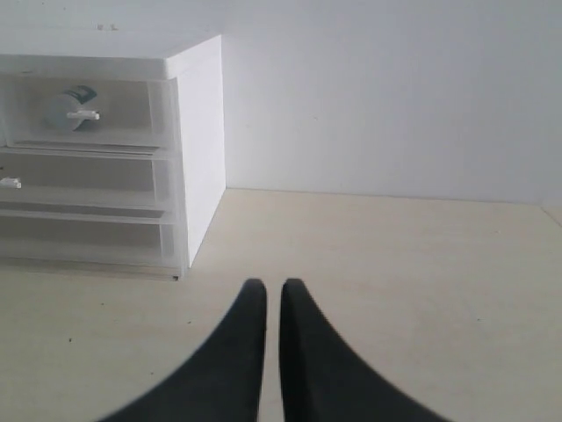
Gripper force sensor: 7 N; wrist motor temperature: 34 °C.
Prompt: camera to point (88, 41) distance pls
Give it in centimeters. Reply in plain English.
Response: It's about 47.9 cm away.

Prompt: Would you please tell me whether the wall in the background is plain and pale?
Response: Yes, the background wall is plain and pale.

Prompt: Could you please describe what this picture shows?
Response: The picture shows a dark two-fingered gripper above a mostly bare, light beige surface, with a white drawer unit on the left and a plain pale wall behind.

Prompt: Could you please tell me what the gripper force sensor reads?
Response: The gripper force sensor reads 7 N.

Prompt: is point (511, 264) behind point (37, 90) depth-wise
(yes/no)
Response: yes

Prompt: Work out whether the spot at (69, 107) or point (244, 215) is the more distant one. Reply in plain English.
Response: Probably point (244, 215).

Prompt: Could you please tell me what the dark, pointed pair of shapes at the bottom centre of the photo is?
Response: Those are the fingers of the gripper.

